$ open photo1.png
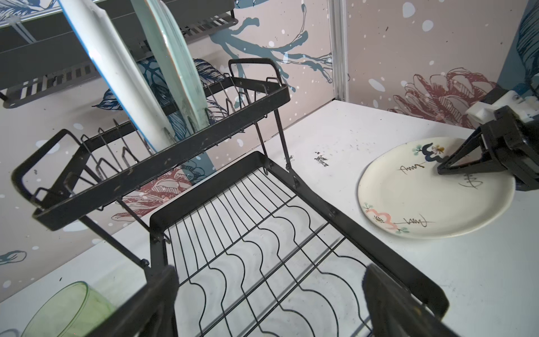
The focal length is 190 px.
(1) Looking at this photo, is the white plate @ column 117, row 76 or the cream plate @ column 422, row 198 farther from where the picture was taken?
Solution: The cream plate.
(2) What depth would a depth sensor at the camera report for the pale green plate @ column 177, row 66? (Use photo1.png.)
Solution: 6.5 inches.
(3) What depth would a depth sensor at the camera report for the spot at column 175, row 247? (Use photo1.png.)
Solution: 15.3 inches.
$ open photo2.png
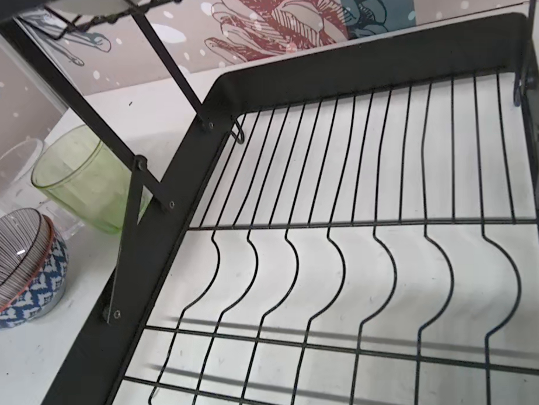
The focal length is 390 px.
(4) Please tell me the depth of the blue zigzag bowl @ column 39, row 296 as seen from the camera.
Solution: 14.5 inches.
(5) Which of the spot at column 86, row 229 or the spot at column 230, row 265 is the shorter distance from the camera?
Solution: The spot at column 230, row 265.
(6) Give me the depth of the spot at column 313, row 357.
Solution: 9.5 inches.
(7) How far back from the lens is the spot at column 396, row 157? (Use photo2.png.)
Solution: 12.5 inches.
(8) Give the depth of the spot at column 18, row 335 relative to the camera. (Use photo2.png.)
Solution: 16.1 inches.
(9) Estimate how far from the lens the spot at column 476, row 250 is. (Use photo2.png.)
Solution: 10.3 inches.
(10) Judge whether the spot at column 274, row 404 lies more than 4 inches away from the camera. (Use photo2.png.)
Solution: Yes.
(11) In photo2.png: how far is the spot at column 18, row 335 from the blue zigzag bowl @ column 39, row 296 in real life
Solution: 2.9 inches.
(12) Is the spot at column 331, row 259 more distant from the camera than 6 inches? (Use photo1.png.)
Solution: Yes.
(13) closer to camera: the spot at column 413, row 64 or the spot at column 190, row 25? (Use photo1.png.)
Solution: The spot at column 190, row 25.
